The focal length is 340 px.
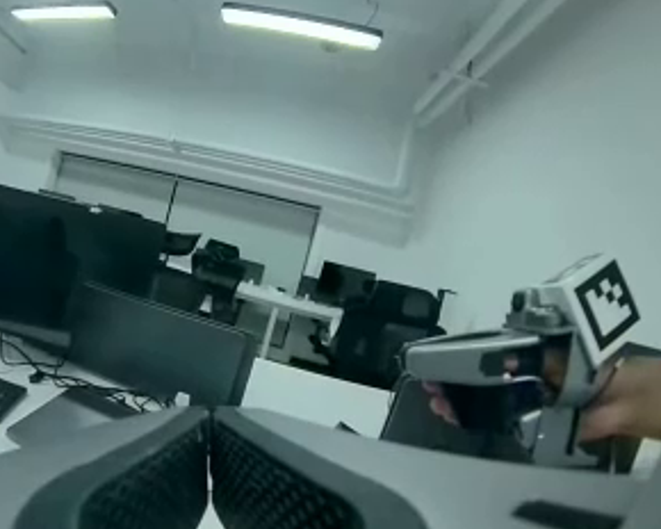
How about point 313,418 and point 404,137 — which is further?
point 404,137

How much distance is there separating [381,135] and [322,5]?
1.427 m

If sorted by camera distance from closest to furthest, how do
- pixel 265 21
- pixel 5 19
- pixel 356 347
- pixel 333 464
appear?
pixel 333 464
pixel 356 347
pixel 265 21
pixel 5 19

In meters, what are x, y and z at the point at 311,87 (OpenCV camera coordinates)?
(-0.118, -1.874, 3.472)

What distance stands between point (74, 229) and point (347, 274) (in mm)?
3174

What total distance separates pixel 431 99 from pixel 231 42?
6.874 ft

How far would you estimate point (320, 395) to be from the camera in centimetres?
126.0

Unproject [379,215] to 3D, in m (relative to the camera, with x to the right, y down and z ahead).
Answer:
(0.549, -0.533, 3.943)

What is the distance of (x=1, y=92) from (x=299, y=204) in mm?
4280

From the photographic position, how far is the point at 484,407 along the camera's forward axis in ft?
0.958

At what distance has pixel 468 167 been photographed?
3.016 meters

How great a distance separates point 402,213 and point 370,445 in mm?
3814

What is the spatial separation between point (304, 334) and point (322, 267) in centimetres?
80.5

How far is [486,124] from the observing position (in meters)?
2.812

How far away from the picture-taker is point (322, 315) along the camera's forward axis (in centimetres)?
335.4

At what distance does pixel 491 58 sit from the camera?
7.369 ft

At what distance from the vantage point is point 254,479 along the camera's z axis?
84mm

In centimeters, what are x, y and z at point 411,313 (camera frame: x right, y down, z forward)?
(39.1, 23.4, 174.3)

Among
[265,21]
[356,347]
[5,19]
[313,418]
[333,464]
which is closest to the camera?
[333,464]

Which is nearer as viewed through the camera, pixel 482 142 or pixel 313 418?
pixel 313 418

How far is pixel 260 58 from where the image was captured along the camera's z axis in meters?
3.389

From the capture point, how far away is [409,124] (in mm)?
3431

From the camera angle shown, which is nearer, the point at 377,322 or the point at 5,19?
the point at 377,322
